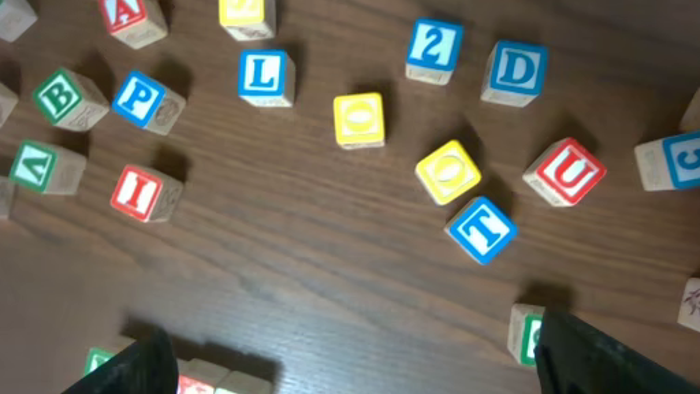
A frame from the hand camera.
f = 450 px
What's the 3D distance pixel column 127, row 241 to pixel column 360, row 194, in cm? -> 17.5 centimeters
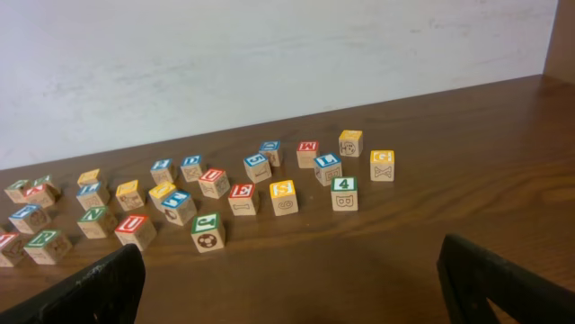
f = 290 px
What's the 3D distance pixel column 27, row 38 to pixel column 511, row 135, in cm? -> 82.4 centimeters
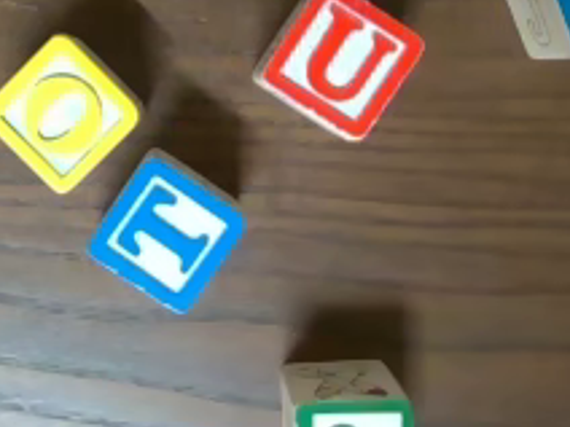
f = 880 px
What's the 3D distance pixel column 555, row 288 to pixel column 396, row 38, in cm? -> 9.3 centimeters
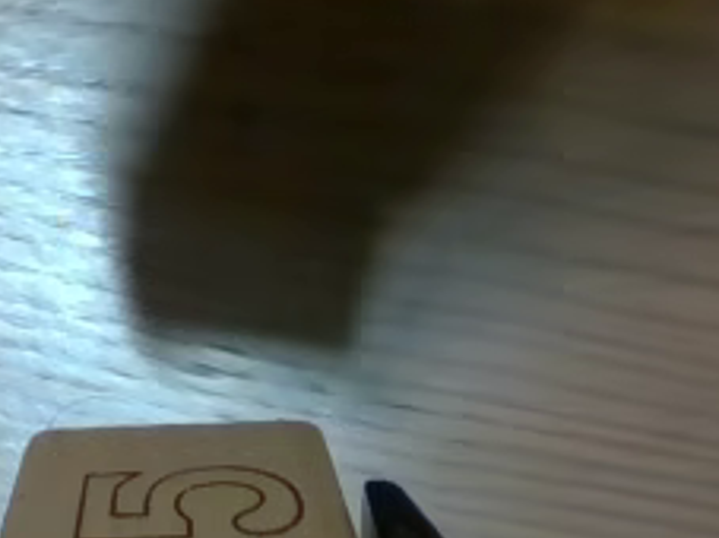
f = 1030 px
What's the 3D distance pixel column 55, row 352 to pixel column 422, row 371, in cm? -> 4.4 centimeters
